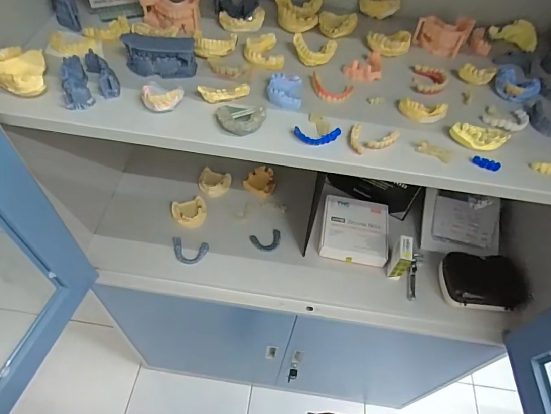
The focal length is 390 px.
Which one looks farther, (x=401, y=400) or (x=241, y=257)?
(x=401, y=400)

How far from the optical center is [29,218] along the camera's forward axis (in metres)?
0.575

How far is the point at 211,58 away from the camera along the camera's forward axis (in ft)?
1.755

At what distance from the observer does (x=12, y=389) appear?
0.621m

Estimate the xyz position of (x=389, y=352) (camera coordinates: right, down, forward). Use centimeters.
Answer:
(36.5, 46.3, 125.4)

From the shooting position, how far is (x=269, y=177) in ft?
2.952

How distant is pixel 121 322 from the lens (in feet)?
4.242

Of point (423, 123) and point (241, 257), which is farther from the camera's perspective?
point (241, 257)

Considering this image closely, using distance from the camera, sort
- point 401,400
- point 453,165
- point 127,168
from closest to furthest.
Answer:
point 453,165 → point 127,168 → point 401,400

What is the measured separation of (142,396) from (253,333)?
0.417 meters

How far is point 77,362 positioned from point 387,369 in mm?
969

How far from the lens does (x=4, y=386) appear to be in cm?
60.8

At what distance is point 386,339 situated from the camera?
125.3cm

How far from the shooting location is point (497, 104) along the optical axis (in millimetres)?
539

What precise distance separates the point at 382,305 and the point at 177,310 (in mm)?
833

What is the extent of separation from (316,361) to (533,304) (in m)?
0.808

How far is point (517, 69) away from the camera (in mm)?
571

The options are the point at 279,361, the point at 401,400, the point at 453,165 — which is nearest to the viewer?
the point at 453,165

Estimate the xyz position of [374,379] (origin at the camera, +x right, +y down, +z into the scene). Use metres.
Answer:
(0.328, 0.571, 1.296)

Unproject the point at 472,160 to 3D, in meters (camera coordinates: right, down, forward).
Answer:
(0.236, -0.056, 0.469)

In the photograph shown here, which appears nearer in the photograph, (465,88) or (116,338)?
(465,88)

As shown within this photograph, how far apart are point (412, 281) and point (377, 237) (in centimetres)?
11.2

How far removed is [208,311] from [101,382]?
0.397m
